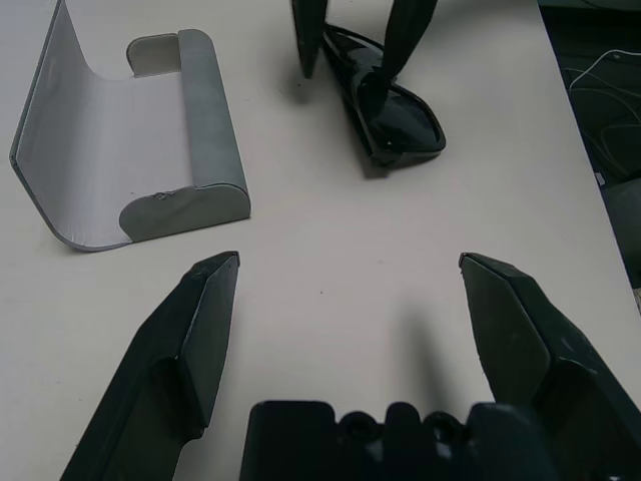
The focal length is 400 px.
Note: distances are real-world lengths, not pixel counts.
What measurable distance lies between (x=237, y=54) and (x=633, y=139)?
5.208 feet

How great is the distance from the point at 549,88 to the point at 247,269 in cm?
22.0

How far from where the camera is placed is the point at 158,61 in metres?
0.258

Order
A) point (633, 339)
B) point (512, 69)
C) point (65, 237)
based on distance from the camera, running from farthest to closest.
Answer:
1. point (512, 69)
2. point (65, 237)
3. point (633, 339)

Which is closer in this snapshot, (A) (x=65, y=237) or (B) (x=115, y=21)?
(A) (x=65, y=237)

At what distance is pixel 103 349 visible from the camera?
14.8cm

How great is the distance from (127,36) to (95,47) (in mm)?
26

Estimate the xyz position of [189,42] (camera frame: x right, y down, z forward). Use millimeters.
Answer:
(-82, -123, 241)

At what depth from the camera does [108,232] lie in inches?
7.10

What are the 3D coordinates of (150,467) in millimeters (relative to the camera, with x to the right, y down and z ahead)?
(-32, 42, 72)

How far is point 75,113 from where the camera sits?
0.702 ft

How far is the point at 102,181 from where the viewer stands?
0.658 feet

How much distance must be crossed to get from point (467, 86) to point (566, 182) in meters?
0.094

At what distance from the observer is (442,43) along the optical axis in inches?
11.21

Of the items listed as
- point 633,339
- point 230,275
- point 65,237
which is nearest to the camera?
point 230,275

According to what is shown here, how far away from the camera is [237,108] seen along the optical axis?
0.788ft

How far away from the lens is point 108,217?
18.5 cm

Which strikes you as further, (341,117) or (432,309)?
(341,117)

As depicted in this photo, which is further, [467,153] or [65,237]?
[467,153]

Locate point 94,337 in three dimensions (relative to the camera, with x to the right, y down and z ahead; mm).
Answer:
(-88, 37, 151)

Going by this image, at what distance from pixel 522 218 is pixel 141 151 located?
0.656 ft

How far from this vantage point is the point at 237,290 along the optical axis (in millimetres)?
163

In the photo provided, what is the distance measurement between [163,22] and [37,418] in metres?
0.302
